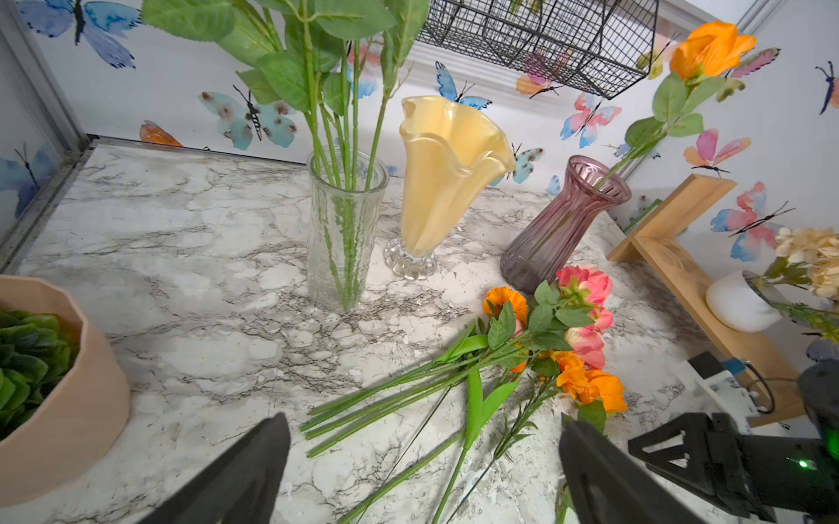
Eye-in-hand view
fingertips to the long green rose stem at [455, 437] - 29.4 centimetres
